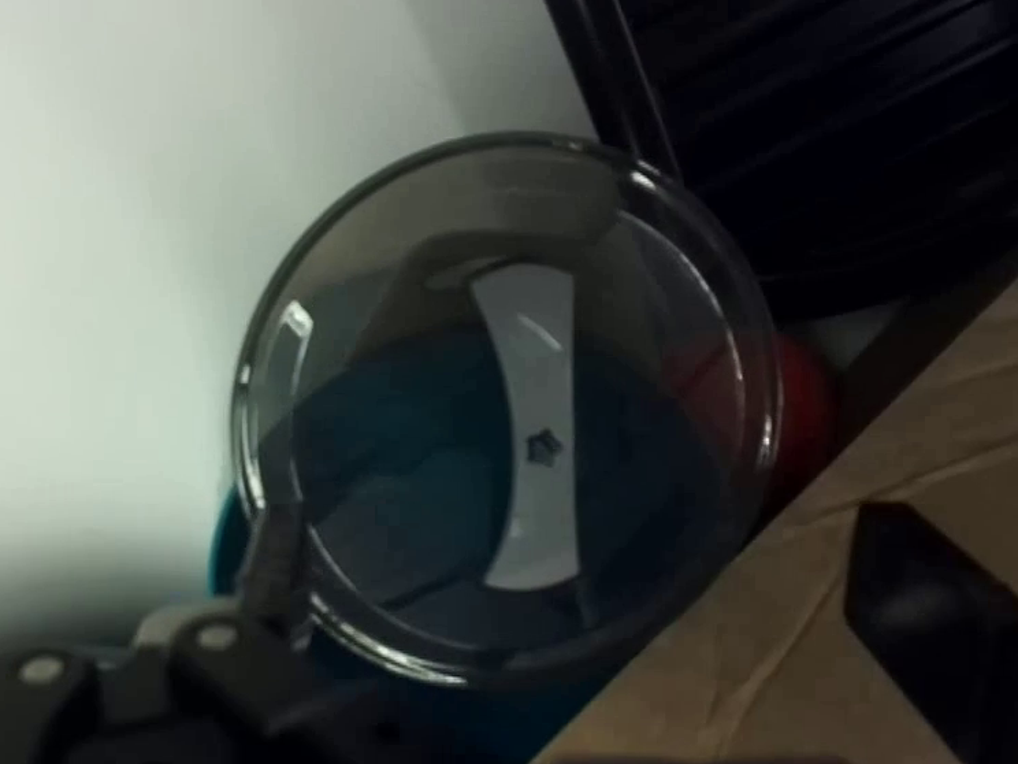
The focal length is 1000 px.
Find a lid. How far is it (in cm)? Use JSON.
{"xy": [508, 389], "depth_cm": 18.9}
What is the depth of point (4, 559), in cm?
28.6
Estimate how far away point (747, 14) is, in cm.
25.7
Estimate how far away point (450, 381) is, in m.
0.19
